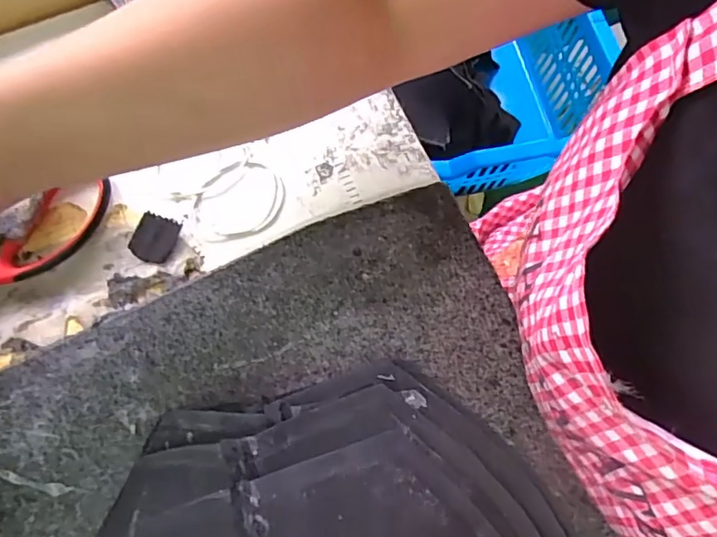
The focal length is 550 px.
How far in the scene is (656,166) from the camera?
202 millimetres

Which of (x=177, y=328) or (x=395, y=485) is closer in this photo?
(x=395, y=485)

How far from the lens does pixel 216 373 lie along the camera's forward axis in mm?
319

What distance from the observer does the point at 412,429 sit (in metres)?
0.29

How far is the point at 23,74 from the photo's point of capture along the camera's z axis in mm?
228

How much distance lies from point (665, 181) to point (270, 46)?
7.34 inches

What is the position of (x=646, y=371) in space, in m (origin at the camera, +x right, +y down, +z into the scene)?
(0.112, 0.040, 0.215)

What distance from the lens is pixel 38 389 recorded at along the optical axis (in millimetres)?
314

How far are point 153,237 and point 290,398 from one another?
152mm

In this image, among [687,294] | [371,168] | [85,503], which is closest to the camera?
[687,294]

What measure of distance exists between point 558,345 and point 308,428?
131 millimetres

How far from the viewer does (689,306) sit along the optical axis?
20.3 cm

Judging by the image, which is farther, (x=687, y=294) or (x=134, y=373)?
(x=134, y=373)

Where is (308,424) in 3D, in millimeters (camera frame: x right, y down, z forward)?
(-25, 77, 271)

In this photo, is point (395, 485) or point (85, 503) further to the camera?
point (85, 503)

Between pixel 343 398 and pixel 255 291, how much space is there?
0.09 meters

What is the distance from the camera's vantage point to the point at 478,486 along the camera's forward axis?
0.936 feet

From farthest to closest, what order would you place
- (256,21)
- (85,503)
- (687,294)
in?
1. (85,503)
2. (256,21)
3. (687,294)

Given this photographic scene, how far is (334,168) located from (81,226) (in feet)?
0.56

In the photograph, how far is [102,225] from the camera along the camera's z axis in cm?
36.1

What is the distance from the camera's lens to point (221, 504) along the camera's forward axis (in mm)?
260

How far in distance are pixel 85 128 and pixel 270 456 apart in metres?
0.17

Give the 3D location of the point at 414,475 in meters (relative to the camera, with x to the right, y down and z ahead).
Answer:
(0.028, 0.103, 0.275)
